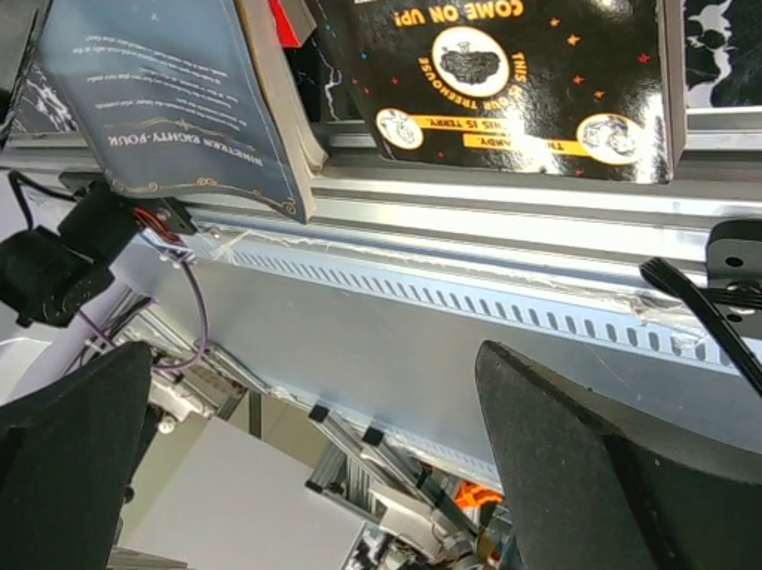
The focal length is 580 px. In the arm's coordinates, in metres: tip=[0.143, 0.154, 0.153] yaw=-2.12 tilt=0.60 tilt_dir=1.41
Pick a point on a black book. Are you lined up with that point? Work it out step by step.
Black book: pixel (505, 31)
Going straight down, the gripper lands at: (506, 57)
Error right in the image: about -0.002 m
Error up in the image: about 0.009 m
Image right, in the arm's axes = (cos(yaw), sin(yaw)) = (cos(-2.12), sin(-2.12)) = (-0.522, -0.853)
Image up, in the arm's axes = (-sin(yaw), cos(yaw)) = (0.853, -0.522)
Move = error right * image right + error up * image up = -0.002 * (-0.522, -0.853) + 0.009 * (0.853, -0.522) = (0.009, -0.003) m
Target = tip + move = (0.143, 0.154) + (0.009, -0.003) = (0.152, 0.151) m
Length of the move = sqrt(0.009^2 + (-0.003)^2) = 0.009 m
Lined up (within 0.02 m)? 0.009 < 0.02, so yes
